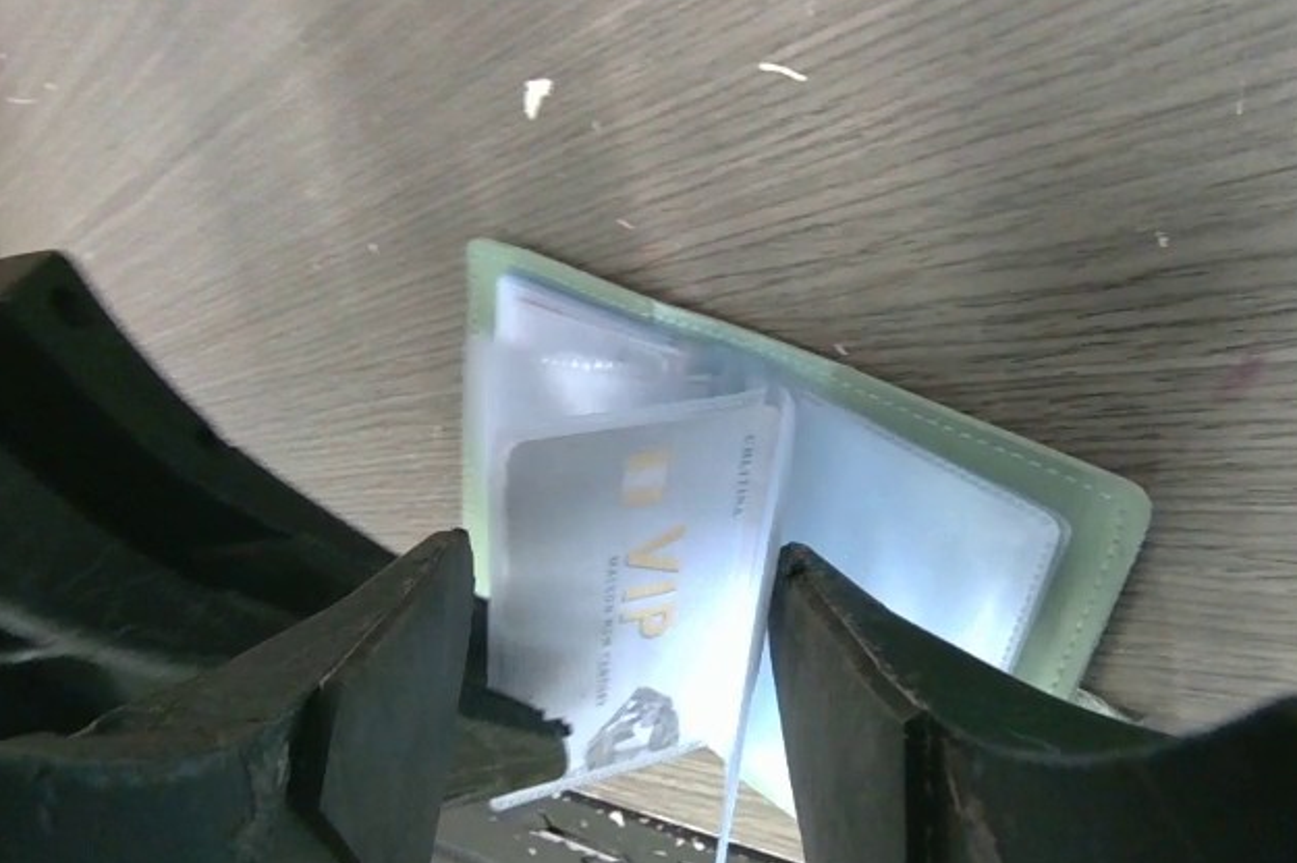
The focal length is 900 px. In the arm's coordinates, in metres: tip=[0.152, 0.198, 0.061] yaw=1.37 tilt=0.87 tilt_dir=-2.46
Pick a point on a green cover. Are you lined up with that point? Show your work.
Green cover: pixel (1088, 494)
Going straight down, the gripper lands at: (682, 528)
Error right in the picture: about 0.057 m
Error up in the picture: about 0.012 m
Picture right, in the arm's axes = (cos(yaw), sin(yaw)) = (cos(1.37), sin(1.37)) = (0.199, 0.980)
Picture up, in the arm's axes = (-sin(yaw), cos(yaw)) = (-0.980, 0.199)
Move = error right * picture right + error up * picture up = 0.057 * (0.199, 0.980) + 0.012 * (-0.980, 0.199) = (0.000, 0.058) m
Goal = tip + move = (0.152, 0.198) + (0.000, 0.058) = (0.152, 0.256) m
Distance to move = sqrt(0.000^2 + 0.058^2) = 0.058 m
Lined up (within 0.02 m)? 0.058 >= 0.02, so no
